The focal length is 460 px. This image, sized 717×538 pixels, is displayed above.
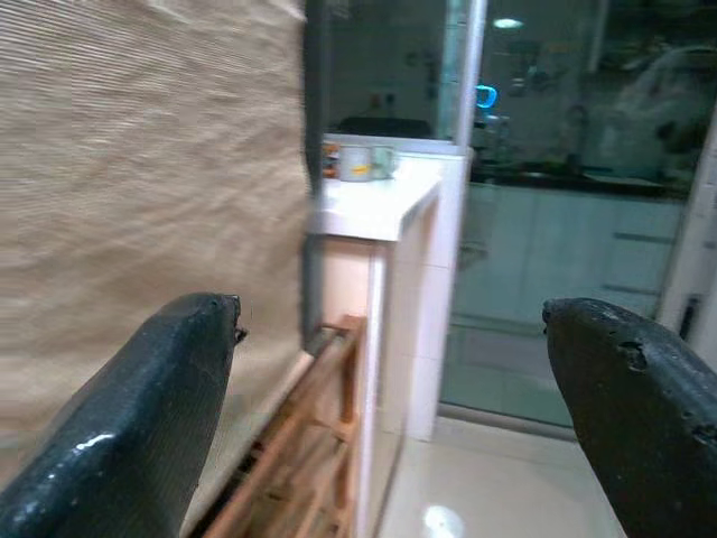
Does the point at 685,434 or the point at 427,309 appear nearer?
the point at 685,434

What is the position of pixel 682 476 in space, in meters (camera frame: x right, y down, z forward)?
(0.045, 0.029, 0.062)

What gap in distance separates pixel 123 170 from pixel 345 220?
0.436m

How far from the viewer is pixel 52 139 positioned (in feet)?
0.607

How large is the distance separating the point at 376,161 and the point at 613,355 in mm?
937

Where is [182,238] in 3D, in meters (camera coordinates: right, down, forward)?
(-0.104, -0.015, 0.264)

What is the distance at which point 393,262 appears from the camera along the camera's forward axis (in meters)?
0.732

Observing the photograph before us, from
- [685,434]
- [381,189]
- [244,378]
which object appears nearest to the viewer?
[685,434]

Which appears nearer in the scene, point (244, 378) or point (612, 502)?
point (612, 502)

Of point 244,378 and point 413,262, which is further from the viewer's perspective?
point 413,262

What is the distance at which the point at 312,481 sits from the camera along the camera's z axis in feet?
2.007

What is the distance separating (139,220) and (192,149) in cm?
5.9

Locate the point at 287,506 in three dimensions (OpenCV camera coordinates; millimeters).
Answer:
(-82, 277, 511)

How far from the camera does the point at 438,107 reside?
108.8cm

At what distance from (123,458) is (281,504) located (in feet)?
1.650

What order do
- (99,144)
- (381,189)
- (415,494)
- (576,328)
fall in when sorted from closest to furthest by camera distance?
(576,328)
(99,144)
(381,189)
(415,494)

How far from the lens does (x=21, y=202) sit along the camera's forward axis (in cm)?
17.7

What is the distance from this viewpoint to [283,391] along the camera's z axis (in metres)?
0.439

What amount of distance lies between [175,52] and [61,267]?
0.131m

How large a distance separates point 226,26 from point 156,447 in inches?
11.58

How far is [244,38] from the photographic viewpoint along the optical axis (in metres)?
0.310

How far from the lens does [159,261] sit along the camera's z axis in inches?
9.76

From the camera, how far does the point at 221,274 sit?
30.9cm
